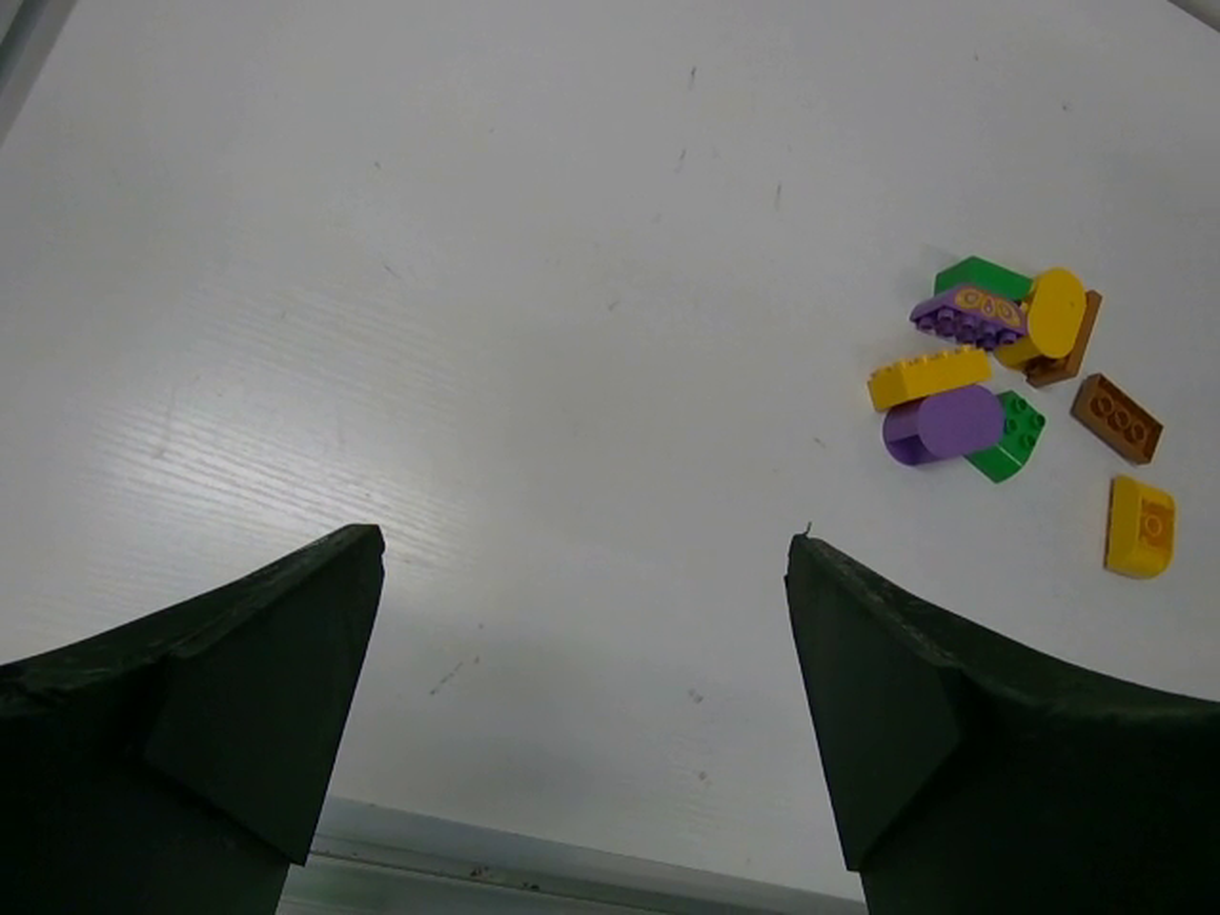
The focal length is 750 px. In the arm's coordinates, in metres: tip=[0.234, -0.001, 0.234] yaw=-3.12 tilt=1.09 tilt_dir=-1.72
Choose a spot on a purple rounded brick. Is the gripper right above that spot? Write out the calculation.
Purple rounded brick: at (950, 424)
Spot straight below the gripper: (453, 579)
Offset right in the image ≈ 0.270 m
Offset up in the image ≈ 0.092 m
Image right, in the arm's axes = (cos(yaw), sin(yaw)) = (cos(-3.12), sin(-3.12)) = (-1.000, -0.022)
Image up, in the arm's axes = (-sin(yaw), cos(yaw)) = (0.022, -1.000)
Move = offset right × image right + offset up × image up = 0.270 × (-1.000, -0.022) + 0.092 × (0.022, -1.000) = (-0.268, -0.098) m
Goal = tip + move = (0.234, -0.001) + (-0.268, -0.098) = (-0.034, -0.099) m
Distance to move = √((-0.268)² + (-0.098)²) = 0.285 m
Lined up (within 0.02 m)? 0.285 ≥ 0.02, so no
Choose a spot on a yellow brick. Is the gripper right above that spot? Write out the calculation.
Yellow brick: at (921, 376)
Spot straight below the gripper: (453, 579)
Offset right in the image ≈ 0.253 m
Offset up in the image ≈ 0.119 m
Image right, in the arm's axes = (cos(yaw), sin(yaw)) = (cos(-3.12), sin(-3.12)) = (-1.000, -0.022)
Image up, in the arm's axes = (-sin(yaw), cos(yaw)) = (0.022, -1.000)
Move = offset right × image right + offset up × image up = 0.253 × (-1.000, -0.022) + 0.119 × (0.022, -1.000) = (-0.250, -0.125) m
Goal = tip + move = (0.234, -0.001) + (-0.250, -0.125) = (-0.016, -0.126) m
Distance to move = √((-0.250)² + (-0.125)²) = 0.280 m
Lined up (within 0.02 m)? 0.280 ≥ 0.02, so no
